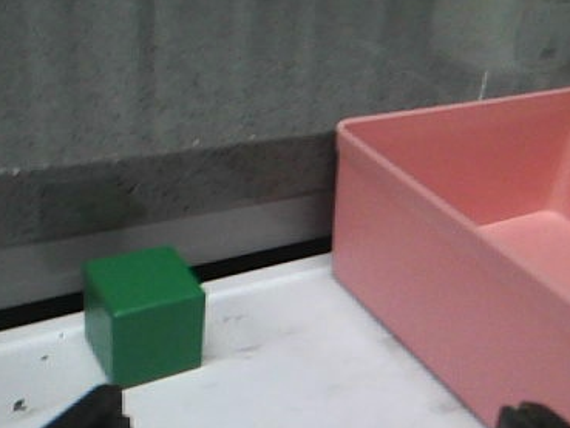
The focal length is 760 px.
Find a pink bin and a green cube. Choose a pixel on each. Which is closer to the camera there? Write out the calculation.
Pink bin: pixel (569, 254), depth ≈ 55.6 cm
Green cube: pixel (144, 298), depth ≈ 37.3 cm
Compare the depths: 37.3 < 55.6
Closer to the camera: green cube
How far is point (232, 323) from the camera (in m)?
0.44
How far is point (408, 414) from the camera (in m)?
0.40
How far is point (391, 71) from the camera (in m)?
0.57
